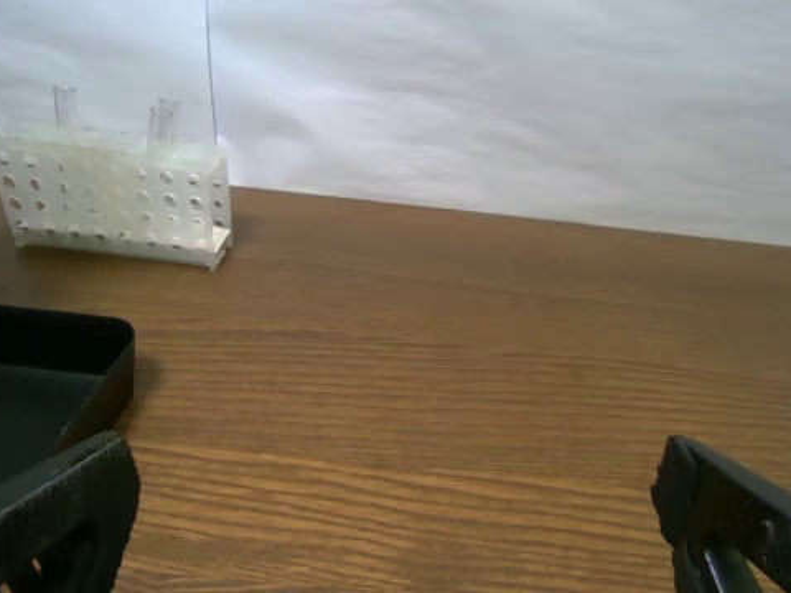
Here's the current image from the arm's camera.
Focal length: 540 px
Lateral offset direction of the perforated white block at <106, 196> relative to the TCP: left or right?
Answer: Left.
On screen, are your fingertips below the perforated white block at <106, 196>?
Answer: Yes.
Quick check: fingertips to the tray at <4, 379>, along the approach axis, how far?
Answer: 0.195 m.
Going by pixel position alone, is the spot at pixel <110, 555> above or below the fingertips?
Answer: Below.
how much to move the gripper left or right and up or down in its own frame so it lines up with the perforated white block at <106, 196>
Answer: Left by 0.247 m and down by 0.061 m.
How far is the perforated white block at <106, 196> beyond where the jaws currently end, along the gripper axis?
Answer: 0.357 m.
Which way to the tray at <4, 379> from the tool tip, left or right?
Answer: Left.
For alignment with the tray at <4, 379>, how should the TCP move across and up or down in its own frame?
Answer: Left by 0.249 m and down by 0.129 m.
